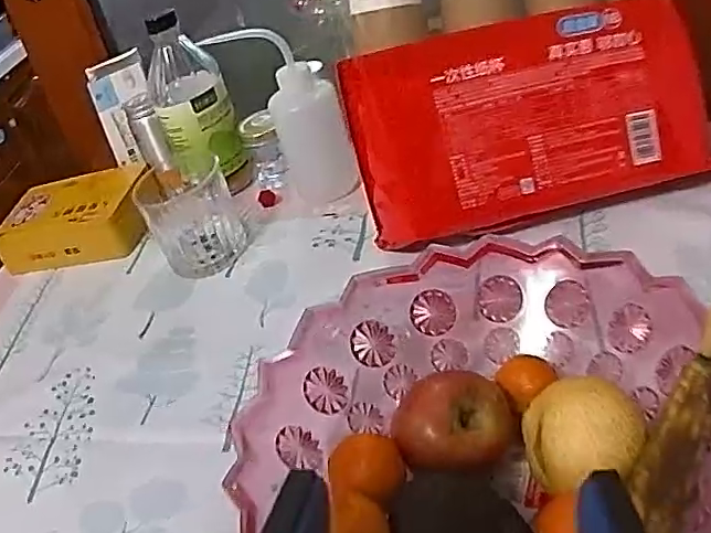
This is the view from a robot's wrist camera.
true width of the red package at <538, 116>: 15 centimeters
camera depth of the red package at <538, 116>: 49 centimeters
measured distance the pink scalloped fruit bowl at <489, 300> to the red package at <538, 116>: 16 centimeters
farther one between the red apple and the pink scalloped fruit bowl: The pink scalloped fruit bowl
